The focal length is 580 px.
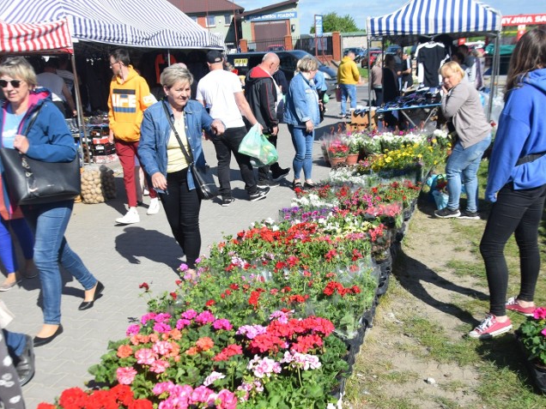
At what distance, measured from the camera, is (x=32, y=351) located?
147 inches

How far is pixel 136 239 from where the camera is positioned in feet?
22.2

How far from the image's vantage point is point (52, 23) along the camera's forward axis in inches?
301

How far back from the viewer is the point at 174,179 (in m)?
4.77

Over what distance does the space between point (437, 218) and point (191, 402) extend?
5221mm

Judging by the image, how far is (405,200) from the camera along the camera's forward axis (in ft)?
21.1

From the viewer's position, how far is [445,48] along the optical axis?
1195 centimetres

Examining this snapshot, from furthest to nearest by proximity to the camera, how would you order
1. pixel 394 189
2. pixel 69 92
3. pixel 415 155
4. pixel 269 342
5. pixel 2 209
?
pixel 69 92 > pixel 415 155 > pixel 394 189 > pixel 2 209 > pixel 269 342

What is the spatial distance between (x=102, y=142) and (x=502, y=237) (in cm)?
851

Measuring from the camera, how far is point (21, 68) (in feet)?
13.0

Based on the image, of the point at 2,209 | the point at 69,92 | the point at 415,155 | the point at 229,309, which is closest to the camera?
the point at 229,309

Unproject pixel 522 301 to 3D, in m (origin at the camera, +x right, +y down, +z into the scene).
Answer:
(1.88, 0.73, 4.39)

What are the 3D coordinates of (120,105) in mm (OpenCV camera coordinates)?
(-1897, -1229, 7119)

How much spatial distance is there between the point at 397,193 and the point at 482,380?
2955 millimetres

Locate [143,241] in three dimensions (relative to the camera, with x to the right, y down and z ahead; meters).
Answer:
(-1.51, 0.43, 6.68)

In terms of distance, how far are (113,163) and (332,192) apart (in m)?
5.90

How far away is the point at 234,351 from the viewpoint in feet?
10.2

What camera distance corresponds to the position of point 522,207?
3.89m

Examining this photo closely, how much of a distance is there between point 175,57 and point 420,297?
42.8ft

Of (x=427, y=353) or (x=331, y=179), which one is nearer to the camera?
(x=427, y=353)

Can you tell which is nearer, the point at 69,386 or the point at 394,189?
the point at 69,386

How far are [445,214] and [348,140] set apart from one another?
2764 mm

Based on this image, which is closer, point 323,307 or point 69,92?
point 323,307
